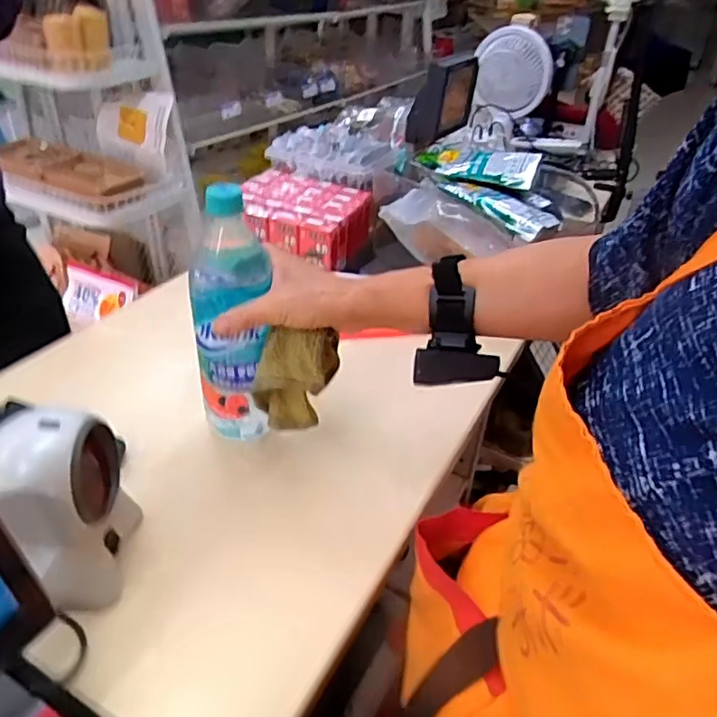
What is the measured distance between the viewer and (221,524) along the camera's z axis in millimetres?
548

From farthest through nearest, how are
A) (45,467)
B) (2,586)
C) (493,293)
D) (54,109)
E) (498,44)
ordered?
(54,109)
(498,44)
(493,293)
(45,467)
(2,586)

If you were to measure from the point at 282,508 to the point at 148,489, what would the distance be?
0.412ft

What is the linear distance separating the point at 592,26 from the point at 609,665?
1.414 meters

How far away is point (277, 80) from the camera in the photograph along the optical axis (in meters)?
2.633

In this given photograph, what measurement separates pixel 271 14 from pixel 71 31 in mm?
798

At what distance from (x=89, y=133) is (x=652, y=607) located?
2.289 metres

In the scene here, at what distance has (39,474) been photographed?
401mm

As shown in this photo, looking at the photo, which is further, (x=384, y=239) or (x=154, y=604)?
(x=384, y=239)

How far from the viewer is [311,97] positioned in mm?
2364

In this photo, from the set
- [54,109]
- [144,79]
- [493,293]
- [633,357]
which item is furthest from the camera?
[54,109]

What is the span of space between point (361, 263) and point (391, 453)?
1.358 ft

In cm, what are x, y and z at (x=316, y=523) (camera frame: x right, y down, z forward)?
(-4.0, 15.9, 56.9)

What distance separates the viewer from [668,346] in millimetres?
242

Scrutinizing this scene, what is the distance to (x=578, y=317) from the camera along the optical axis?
449mm

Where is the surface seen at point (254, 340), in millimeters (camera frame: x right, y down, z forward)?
(-94, -16, 534)

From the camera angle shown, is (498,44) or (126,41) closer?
(498,44)

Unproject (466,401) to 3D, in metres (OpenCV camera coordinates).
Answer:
(0.117, 0.047, 0.641)

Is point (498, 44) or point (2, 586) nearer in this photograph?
point (2, 586)

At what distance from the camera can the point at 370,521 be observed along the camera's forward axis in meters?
0.569

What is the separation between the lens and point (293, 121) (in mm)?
2325

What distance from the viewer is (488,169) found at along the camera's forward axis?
89.2 cm

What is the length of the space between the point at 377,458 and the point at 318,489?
0.072 m
